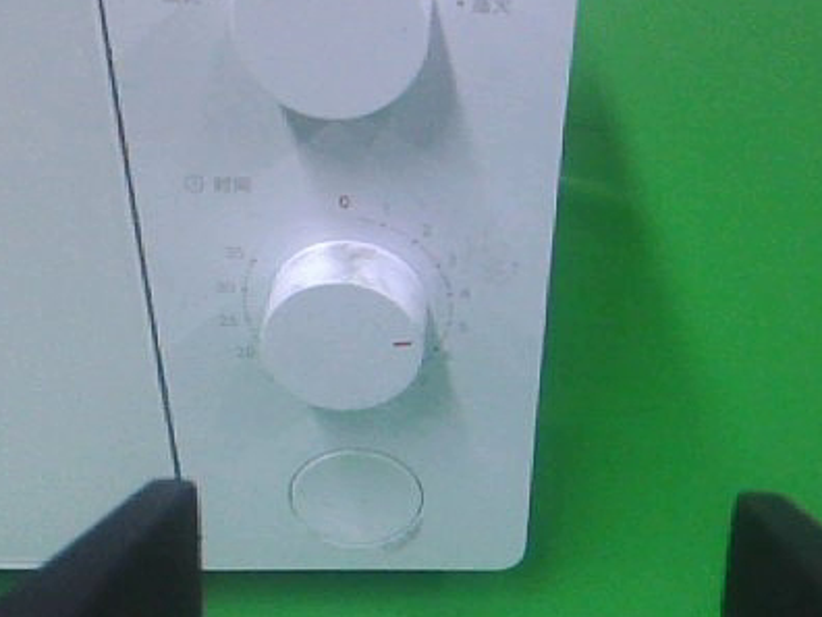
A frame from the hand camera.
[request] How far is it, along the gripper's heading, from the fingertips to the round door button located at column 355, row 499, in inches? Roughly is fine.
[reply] 5 in
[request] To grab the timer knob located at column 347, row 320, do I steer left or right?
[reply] left
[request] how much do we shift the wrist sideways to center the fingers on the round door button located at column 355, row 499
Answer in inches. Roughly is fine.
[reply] left: 1 in
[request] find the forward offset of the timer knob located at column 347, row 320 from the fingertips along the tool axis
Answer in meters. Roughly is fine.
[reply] 0.11 m
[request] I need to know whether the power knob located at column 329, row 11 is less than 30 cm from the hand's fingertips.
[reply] yes
